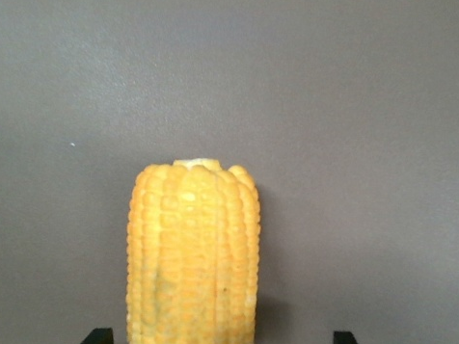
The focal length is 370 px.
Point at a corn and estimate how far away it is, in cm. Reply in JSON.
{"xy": [194, 214], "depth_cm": 13.2}
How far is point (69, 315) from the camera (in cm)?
17.3
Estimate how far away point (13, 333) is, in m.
0.174
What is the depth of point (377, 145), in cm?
16.9
